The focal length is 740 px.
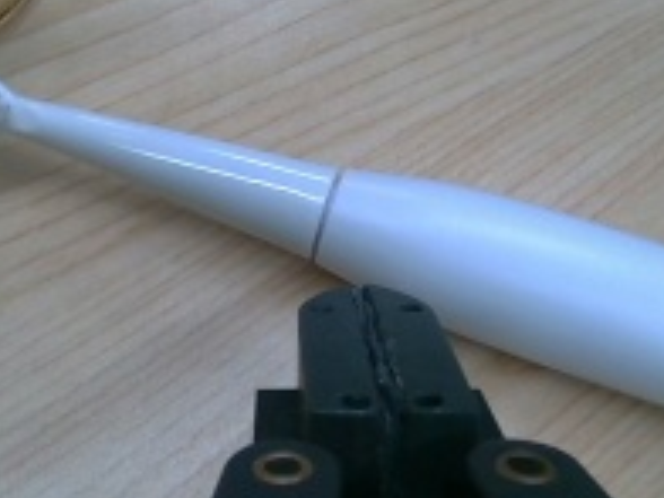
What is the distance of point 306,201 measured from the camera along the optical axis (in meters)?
0.123

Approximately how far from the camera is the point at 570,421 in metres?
0.125

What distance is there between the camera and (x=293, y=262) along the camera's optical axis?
133 millimetres

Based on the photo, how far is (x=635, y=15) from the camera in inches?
7.07

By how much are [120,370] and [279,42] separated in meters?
0.080

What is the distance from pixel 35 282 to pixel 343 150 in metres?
0.063

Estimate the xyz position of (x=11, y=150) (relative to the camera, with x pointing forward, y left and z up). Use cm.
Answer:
(13.7, 6.1, 1.9)

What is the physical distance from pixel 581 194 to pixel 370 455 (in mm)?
93

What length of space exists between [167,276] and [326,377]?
0.182 feet

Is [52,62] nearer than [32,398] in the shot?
No

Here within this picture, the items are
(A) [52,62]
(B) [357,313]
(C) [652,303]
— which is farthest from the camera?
(A) [52,62]

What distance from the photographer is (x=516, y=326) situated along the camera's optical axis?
0.120m

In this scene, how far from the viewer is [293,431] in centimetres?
8.3

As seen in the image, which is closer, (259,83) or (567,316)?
(567,316)

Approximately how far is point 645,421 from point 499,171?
0.055m

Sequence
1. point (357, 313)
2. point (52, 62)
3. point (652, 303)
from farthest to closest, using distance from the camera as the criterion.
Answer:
point (52, 62)
point (652, 303)
point (357, 313)

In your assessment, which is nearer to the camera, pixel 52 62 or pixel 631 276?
pixel 631 276

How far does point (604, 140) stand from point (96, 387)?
0.113 metres

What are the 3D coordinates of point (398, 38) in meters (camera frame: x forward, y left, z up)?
(0.165, -0.014, 0.045)

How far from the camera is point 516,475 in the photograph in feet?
0.233

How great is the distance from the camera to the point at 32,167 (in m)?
0.135

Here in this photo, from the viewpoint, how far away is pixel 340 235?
0.123 m

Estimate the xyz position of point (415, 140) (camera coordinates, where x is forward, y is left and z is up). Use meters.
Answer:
(0.151, -0.016, 0.021)
